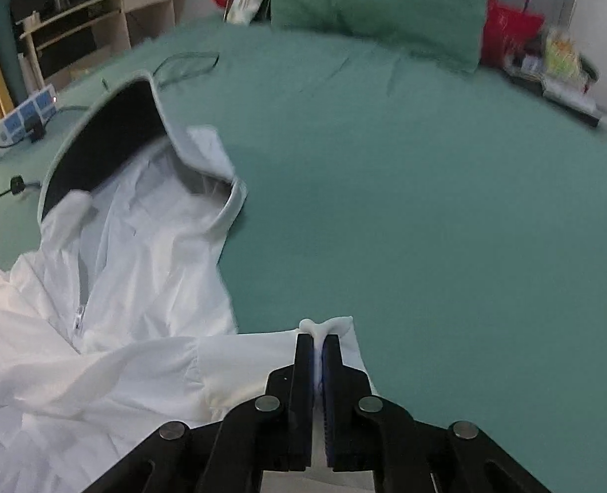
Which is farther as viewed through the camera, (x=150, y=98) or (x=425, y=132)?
(x=425, y=132)

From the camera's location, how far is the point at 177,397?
0.14m

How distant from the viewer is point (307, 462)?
0.06 meters

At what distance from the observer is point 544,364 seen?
17.0cm

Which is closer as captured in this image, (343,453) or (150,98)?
(343,453)

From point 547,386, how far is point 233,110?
460 mm

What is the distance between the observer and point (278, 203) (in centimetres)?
26.5

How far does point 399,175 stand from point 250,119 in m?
0.20

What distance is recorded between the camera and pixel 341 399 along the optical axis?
0.253ft

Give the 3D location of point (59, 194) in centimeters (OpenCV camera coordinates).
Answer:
(-25.3, -5.9, 23.9)

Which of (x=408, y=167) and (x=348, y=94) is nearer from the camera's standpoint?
(x=408, y=167)

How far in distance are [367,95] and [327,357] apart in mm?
433

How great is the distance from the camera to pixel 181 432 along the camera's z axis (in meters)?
0.06

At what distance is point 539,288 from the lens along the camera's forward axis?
21.5 cm

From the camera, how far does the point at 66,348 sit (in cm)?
15.8

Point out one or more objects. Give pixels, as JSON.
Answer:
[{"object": "white sleeve", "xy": [326, 325]}]

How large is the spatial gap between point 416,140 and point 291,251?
231 millimetres

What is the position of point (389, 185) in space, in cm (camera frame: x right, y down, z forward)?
(8.3, -6.0, 28.6)
